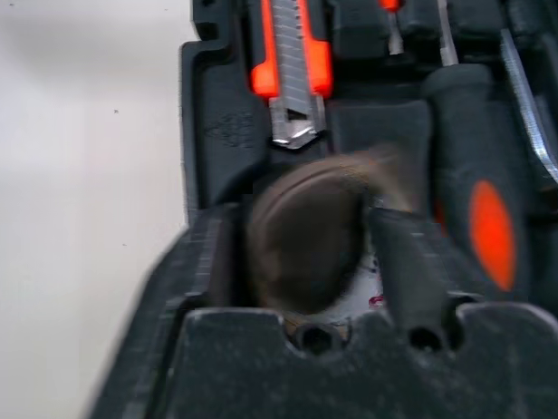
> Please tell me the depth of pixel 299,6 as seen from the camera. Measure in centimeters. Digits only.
14.0
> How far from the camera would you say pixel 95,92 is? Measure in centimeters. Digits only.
15.2
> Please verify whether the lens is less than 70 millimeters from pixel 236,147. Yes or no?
no
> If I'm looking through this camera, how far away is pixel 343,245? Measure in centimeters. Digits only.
10.7
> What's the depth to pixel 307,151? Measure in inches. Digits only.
5.0
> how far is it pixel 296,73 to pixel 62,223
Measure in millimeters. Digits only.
106
